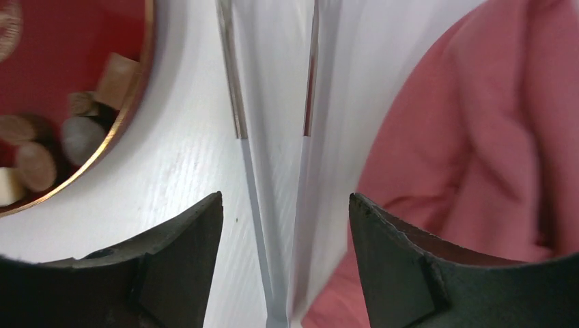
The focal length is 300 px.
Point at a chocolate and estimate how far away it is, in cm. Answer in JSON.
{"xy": [117, 78], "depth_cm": 20.2}
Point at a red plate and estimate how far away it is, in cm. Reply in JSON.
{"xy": [61, 34], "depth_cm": 21.8}
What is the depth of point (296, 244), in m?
0.221
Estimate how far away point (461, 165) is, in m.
0.161
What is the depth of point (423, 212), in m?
0.170
